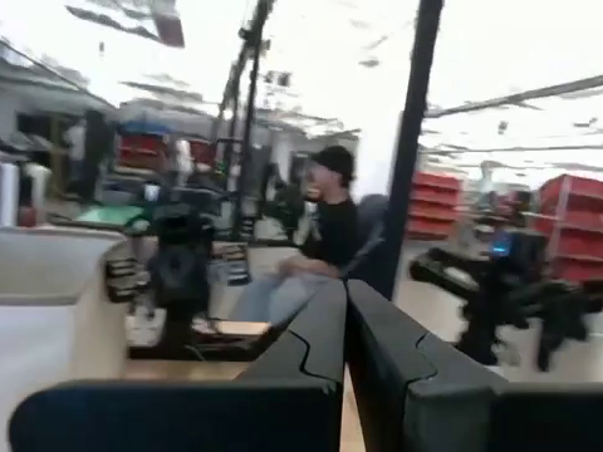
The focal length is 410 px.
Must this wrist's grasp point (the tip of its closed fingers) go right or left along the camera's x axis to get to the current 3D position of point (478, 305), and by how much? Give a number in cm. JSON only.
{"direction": "right", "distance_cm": 34.9}

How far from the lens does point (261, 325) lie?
0.879 m

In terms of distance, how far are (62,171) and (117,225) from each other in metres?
3.589

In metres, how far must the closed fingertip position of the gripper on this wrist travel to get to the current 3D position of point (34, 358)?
0.351

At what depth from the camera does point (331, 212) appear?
2.213m

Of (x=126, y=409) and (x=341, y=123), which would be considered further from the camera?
(x=341, y=123)

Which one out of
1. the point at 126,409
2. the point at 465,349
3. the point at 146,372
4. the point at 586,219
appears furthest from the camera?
the point at 586,219

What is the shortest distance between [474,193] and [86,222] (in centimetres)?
469.2

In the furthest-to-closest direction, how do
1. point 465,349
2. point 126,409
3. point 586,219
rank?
point 586,219 → point 465,349 → point 126,409

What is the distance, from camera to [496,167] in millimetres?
5103

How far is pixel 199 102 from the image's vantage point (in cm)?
486.6

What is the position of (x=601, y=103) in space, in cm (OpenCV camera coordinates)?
(343.4, -140.4, 454.7)

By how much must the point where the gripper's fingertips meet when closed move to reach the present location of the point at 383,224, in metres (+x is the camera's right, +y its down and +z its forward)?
(0.136, -0.023, 0.622)

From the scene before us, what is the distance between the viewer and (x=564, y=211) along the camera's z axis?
14.674 ft

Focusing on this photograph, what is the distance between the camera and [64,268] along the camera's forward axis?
0.595 m

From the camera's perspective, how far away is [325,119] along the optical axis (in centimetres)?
492.5

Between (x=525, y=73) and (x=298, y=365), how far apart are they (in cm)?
559.3

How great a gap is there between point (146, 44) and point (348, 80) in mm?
2384

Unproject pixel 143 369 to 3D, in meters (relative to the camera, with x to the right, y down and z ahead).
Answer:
(-0.249, 0.228, 0.644)

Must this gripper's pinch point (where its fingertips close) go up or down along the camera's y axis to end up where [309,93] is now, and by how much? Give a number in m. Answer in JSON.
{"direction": "up", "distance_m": 1.601}

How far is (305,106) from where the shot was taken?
4.889 m

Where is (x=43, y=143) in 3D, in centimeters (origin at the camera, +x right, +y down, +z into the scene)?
(-291.6, -93.0, 463.2)

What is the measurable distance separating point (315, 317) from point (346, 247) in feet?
7.288

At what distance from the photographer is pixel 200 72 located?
4.847 metres

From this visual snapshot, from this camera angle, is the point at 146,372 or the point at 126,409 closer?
the point at 126,409

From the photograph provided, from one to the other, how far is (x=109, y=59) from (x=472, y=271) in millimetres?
5021
